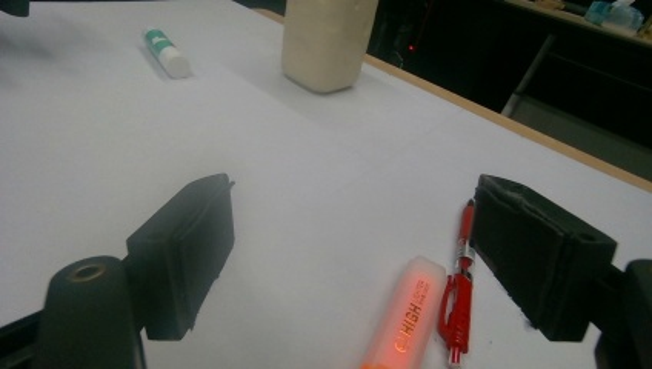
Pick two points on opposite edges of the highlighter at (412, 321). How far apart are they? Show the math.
Physical size: about 2.4 cm
Opposite edges: (386, 310), (431, 330)
Apparent size = sqrt((431 - 386)^2 + (330 - 310)^2) = 49 px
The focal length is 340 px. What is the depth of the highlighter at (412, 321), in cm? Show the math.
Depth = focal length * physical size / apparent size = 340 * 2.4 / 49 = 16.7 cm
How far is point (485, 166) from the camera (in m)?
0.337
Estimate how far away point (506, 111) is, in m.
1.538
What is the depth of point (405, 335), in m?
0.163
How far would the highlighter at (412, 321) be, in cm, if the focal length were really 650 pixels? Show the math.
Depth = focal length * physical size / apparent size = 650 * 2.4 / 49 = 31.8 cm
